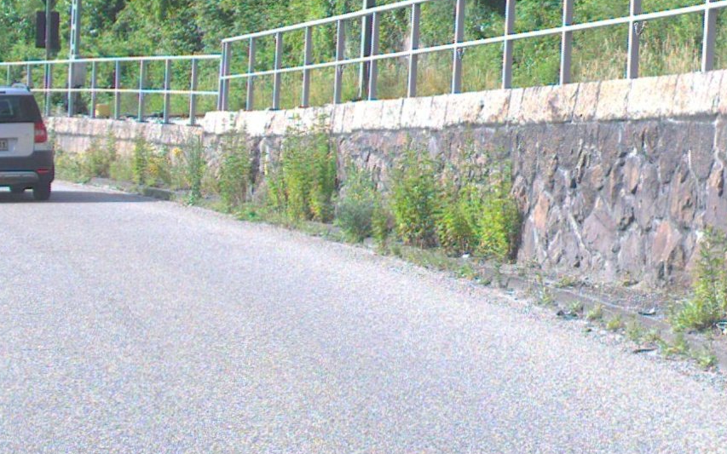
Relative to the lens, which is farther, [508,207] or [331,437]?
[508,207]

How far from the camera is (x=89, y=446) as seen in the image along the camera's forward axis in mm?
13414

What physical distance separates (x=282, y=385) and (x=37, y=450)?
287 centimetres

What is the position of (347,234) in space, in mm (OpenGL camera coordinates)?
(-171, -80, -31408)

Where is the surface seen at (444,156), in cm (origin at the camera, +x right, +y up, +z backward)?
(76, 66, -2724)

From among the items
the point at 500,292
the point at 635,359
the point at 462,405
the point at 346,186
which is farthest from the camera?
the point at 346,186

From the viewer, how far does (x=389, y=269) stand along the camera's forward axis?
25.7 meters

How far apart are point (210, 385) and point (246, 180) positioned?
69.9ft

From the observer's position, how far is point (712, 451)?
12.7 metres

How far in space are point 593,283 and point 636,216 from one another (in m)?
0.97

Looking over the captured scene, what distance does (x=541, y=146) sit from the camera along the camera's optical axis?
83.0ft

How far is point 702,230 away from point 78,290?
5429mm

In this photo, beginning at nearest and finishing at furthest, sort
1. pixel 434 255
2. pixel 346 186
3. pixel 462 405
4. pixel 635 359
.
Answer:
pixel 462 405 → pixel 635 359 → pixel 434 255 → pixel 346 186

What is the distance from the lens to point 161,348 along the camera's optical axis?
18.3 meters

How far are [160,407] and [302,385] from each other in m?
1.19

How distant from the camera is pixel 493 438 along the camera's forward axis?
13.4 meters

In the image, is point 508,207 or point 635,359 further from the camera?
point 508,207

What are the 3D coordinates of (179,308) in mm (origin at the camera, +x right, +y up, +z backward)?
(-1346, -594, -21460)

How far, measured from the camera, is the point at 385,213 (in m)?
29.4

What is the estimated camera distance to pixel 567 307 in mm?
21018

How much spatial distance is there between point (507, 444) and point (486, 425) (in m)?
0.80

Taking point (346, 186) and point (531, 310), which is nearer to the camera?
point (531, 310)

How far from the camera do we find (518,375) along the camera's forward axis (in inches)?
643
